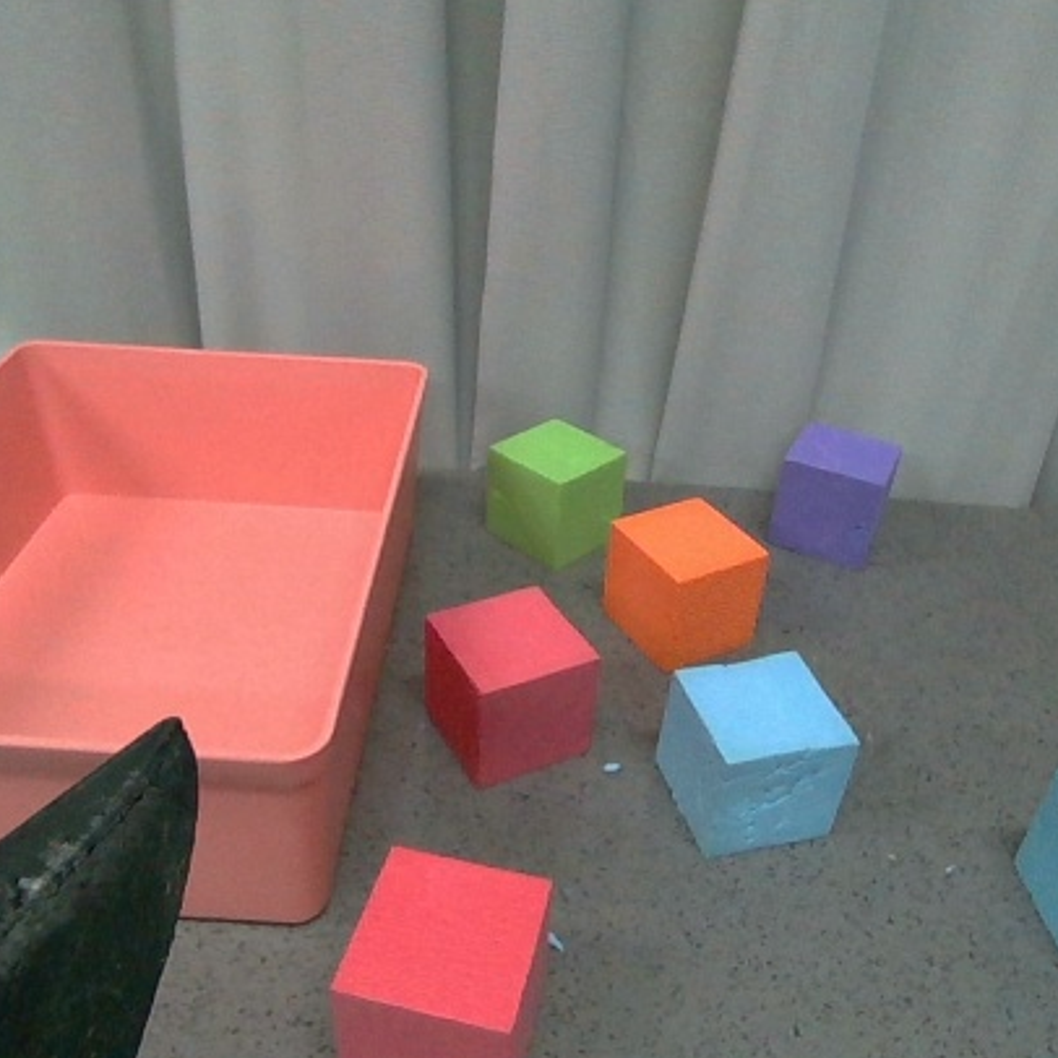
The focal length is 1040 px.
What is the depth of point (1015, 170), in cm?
60.0
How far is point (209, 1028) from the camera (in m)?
0.375
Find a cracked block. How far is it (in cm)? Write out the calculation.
Position in the image: (757, 751)
Endpoints: (661, 768), (857, 736)
Size in pixels = √((857 − 661)² + (768 − 736)²) = 199 px
Real size ≈ 8.9 cm
Distance = focal length × real size / size in pixels = 1040 × 8.9 / 199 = 46.5 cm
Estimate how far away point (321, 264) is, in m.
0.660
